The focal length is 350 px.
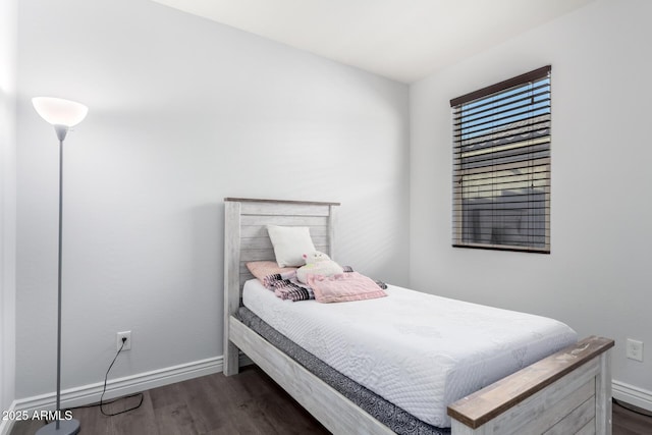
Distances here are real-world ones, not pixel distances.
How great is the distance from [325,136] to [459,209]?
141 centimetres

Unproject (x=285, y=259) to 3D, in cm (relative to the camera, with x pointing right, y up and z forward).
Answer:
(-29, -30, 248)

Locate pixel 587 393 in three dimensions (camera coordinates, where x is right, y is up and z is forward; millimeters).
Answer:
(1076, -725, 1422)

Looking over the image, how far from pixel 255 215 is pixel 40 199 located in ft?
4.13

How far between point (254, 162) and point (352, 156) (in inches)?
39.5

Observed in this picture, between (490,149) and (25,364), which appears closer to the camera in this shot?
(25,364)

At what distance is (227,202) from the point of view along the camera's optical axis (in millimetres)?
2457

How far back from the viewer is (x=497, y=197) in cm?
291

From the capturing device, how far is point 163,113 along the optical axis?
7.66 feet

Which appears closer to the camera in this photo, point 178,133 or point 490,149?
point 178,133

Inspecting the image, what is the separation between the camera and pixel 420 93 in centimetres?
356

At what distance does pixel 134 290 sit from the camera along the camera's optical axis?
2.23 metres

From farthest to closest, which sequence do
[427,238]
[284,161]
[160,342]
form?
[427,238] > [284,161] > [160,342]

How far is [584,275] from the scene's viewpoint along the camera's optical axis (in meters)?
2.32

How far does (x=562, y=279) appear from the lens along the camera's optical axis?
95.7 inches

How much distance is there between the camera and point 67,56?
205cm

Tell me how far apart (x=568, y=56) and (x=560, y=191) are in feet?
3.08

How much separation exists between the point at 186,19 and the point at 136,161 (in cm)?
107

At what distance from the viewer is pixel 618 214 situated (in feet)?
7.07

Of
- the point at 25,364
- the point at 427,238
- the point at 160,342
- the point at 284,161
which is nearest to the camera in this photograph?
the point at 25,364

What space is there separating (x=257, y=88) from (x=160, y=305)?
175 centimetres

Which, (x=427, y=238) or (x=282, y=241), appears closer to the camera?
(x=282, y=241)

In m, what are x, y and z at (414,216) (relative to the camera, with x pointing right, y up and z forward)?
(0.92, 0.01, 3.61)
